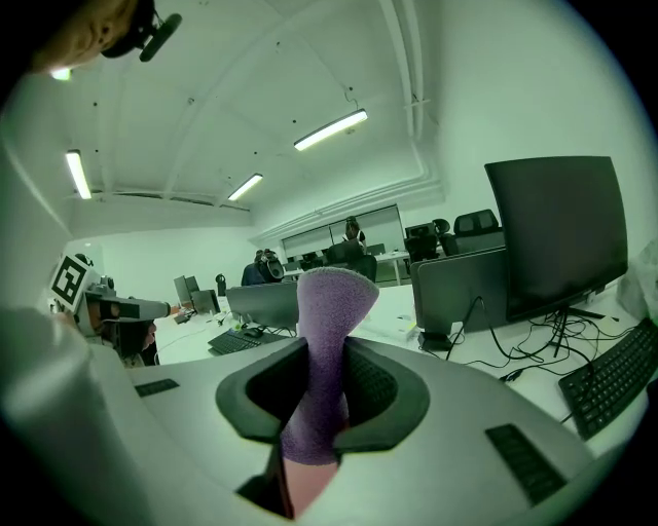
Operator: Quick sanity check: the surface at (x=354, y=190) more than 2 meters out from the camera? Yes or no?
Robot: Yes.
Operator: What's the depth of the surface at (x=360, y=198) in this frame (m)?
Robot: The range from the camera to the surface at (x=360, y=198) is 3.02 meters.
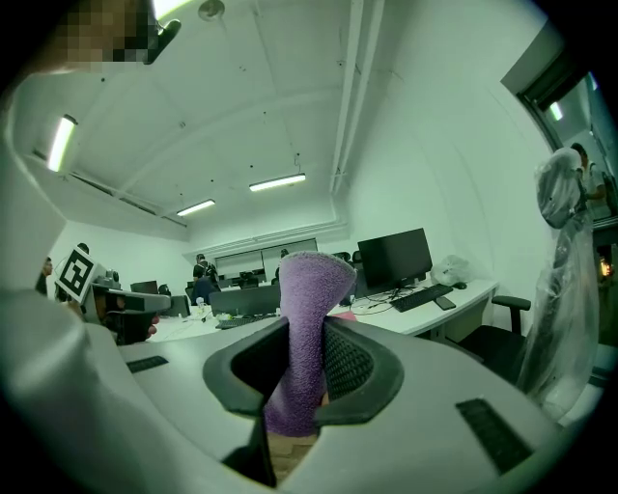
Operator: Quick sanity check: the surface at (x=330, y=119) more than 1.4 meters out from the camera? Yes or no?
Robot: Yes.
Operator: What's the depth of the surface at (x=427, y=178) in this frame (m)?
Robot: The range from the camera to the surface at (x=427, y=178) is 1.06 meters.
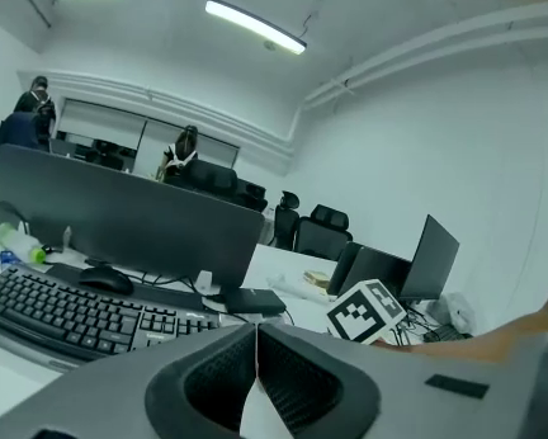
Operator: Quick sanity check: the surface at (x=89, y=240) more than 0.7 meters out from the camera? Yes or no?
Robot: No.
Operator: What's the depth of the surface at (x=126, y=136) in this frame (m)?
Robot: The range from the camera to the surface at (x=126, y=136) is 2.68 meters.
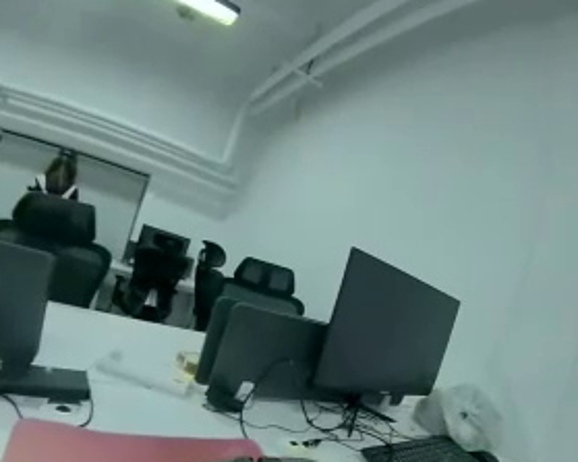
Operator: Quick sanity check: the surface at (x=15, y=349) more than 1 meter out from the camera? Yes or no?
Robot: No.
Operator: What's the depth of the surface at (x=3, y=413) in this frame (m)?
Robot: The range from the camera to the surface at (x=3, y=413) is 0.32 meters.
